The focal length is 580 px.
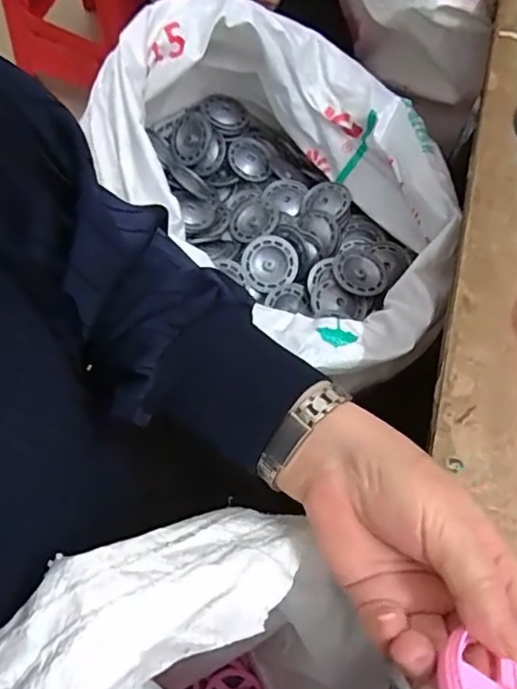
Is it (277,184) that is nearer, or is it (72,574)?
(72,574)

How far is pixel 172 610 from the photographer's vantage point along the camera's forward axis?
0.258 metres

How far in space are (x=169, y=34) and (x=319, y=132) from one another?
0.184 meters

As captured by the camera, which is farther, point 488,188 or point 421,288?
point 421,288

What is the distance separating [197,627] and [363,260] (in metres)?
0.429

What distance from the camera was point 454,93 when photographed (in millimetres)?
657

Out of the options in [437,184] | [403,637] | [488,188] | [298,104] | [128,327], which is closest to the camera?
[403,637]

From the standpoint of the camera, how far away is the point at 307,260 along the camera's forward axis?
62.0 cm

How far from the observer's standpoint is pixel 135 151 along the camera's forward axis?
51.8cm

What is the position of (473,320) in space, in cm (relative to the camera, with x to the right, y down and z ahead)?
(13.9, -1.4, 37.0)

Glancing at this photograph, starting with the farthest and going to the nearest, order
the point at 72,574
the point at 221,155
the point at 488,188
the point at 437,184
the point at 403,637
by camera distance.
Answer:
the point at 221,155
the point at 437,184
the point at 488,188
the point at 72,574
the point at 403,637

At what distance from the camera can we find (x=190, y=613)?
10.24 inches

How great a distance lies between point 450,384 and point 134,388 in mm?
187

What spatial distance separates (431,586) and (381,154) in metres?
0.474

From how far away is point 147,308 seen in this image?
0.308 meters

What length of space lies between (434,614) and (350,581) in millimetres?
40

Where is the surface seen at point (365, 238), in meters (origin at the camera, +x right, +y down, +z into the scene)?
(0.120, -0.116, 0.648)

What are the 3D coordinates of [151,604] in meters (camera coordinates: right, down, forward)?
(-0.048, 0.118, 0.257)

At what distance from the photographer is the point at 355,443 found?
27.0 centimetres

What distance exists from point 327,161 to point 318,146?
1.8cm

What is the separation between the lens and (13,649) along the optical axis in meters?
0.242

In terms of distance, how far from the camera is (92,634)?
24.0 cm
